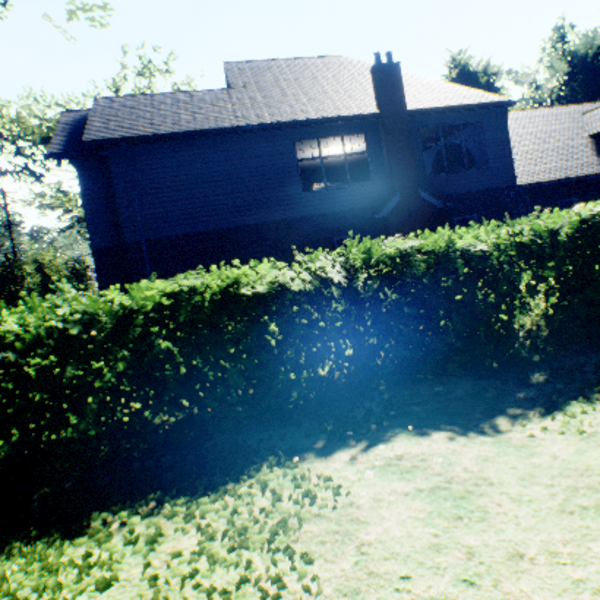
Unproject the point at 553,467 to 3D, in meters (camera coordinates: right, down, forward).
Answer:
(2.66, 1.73, 4.78)

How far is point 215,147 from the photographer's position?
16.5m

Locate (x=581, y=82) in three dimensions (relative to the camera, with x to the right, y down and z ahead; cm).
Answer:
(3766, -2917, 5610)

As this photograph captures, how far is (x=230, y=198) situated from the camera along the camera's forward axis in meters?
16.7

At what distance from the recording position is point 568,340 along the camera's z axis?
8.32m

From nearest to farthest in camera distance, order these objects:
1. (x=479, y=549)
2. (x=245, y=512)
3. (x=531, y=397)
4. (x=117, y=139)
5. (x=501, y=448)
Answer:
1. (x=479, y=549)
2. (x=245, y=512)
3. (x=501, y=448)
4. (x=531, y=397)
5. (x=117, y=139)

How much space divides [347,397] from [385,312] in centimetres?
152

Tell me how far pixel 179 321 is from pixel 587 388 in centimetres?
597

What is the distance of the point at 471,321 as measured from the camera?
7884 millimetres

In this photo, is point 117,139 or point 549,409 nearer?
point 549,409

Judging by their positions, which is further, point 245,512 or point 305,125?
point 305,125

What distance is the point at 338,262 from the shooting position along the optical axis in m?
7.84

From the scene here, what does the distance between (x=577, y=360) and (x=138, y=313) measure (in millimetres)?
7195

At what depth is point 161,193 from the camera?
16414 millimetres

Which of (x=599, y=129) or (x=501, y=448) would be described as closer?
(x=501, y=448)

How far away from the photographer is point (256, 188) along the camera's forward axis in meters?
16.8

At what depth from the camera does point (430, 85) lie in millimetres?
18860

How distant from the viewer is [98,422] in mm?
7099

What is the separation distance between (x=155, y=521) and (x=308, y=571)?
198 cm

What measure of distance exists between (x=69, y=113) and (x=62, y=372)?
14.6m

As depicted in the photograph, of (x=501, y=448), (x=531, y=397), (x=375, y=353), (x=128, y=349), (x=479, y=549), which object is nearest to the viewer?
(x=479, y=549)

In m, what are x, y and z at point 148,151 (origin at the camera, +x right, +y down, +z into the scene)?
(-5.06, -5.13, 16.23)

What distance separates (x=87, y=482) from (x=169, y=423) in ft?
5.72
